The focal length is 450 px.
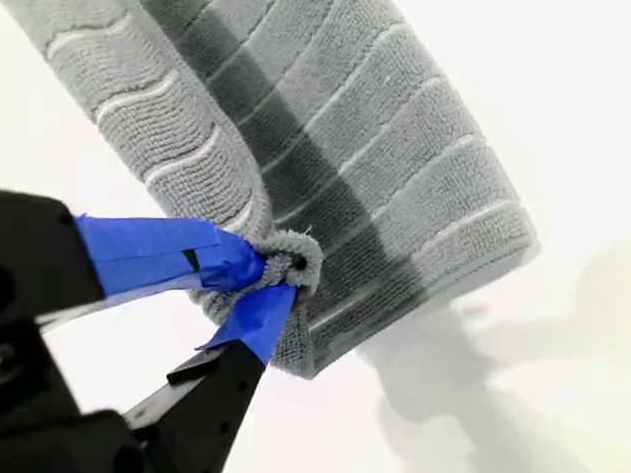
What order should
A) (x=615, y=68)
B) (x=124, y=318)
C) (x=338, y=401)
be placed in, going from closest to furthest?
(x=615, y=68) → (x=338, y=401) → (x=124, y=318)

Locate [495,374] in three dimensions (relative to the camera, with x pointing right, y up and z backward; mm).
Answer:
(73, -56, -184)

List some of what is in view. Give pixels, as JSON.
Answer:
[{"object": "towel", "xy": [399, 144]}]

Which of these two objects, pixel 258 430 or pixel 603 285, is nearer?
pixel 603 285

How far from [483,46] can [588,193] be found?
68mm

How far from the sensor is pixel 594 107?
161mm

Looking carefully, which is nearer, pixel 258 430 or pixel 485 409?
pixel 485 409

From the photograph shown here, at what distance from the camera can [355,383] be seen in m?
0.218

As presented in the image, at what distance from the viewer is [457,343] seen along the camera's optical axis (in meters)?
0.190

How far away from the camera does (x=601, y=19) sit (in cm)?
15.4

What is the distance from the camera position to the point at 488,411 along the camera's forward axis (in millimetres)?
187

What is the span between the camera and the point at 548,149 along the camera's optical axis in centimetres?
17.0

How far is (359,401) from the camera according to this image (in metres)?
0.218

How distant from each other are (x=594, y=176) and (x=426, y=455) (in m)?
0.135

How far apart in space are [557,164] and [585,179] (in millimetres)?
11

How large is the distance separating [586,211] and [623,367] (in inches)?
2.24

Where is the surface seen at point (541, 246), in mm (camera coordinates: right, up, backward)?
(85, -4, -171)

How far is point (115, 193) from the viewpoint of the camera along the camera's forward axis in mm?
317
